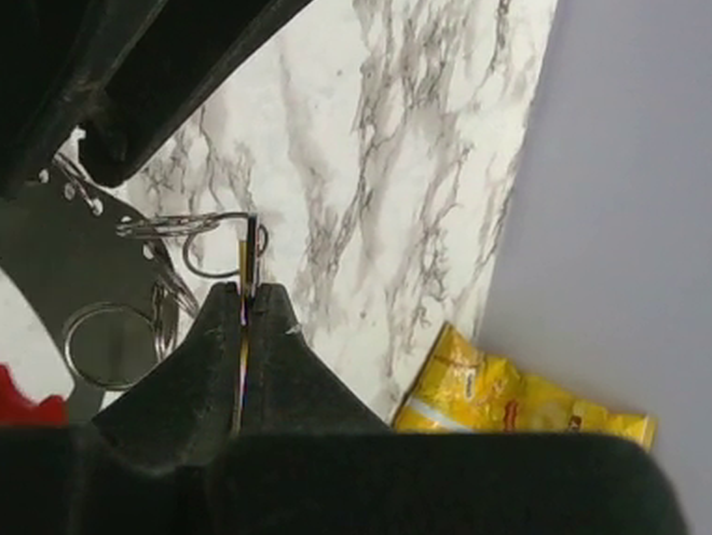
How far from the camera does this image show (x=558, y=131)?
66.8cm

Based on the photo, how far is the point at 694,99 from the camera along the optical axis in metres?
0.586

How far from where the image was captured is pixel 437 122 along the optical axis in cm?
57.8

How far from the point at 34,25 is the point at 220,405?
0.076 m

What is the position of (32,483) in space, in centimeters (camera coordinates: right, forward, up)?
(-1.5, 3.3, -1.0)

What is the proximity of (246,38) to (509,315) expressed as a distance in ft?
2.085

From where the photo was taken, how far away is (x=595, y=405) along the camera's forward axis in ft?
2.260

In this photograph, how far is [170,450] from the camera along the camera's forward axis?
0.230 feet

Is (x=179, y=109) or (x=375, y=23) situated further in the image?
(x=375, y=23)

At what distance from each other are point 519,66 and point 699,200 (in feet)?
0.586

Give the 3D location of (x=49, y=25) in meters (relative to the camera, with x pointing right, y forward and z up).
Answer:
(-0.051, 0.115, 0.041)

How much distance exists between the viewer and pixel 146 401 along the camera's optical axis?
86mm

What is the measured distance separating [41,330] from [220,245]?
0.404ft

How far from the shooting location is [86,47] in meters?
0.111

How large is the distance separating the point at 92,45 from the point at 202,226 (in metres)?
0.332

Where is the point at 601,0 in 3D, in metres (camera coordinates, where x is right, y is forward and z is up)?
(0.206, 0.619, 0.225)

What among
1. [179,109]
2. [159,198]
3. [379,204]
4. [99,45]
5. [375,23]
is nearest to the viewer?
[99,45]

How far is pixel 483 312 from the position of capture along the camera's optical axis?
756mm

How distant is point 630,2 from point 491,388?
1.201ft

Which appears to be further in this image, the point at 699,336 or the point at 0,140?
the point at 699,336

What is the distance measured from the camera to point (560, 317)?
0.703m

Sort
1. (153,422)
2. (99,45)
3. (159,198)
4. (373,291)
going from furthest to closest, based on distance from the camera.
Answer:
1. (373,291)
2. (159,198)
3. (99,45)
4. (153,422)

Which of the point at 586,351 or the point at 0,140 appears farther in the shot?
the point at 586,351
